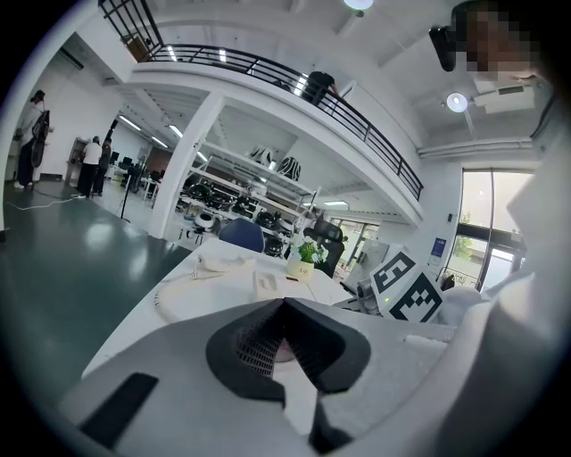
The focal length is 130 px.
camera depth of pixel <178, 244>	1.90 m
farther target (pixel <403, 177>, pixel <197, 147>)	pixel <403, 177>
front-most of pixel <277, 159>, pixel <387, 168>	pixel <387, 168>
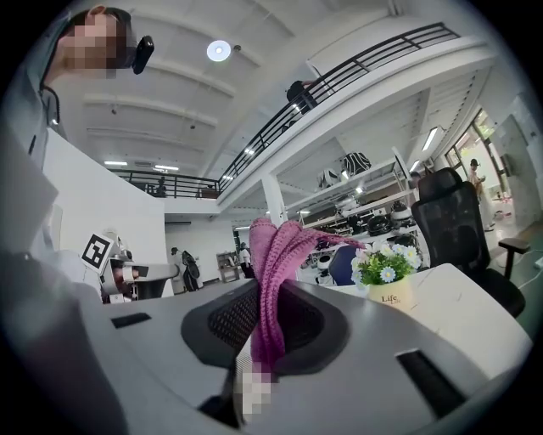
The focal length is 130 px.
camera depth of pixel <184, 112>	3.63 m
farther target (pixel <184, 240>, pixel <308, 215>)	pixel <308, 215>
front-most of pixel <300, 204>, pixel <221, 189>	pixel <300, 204>
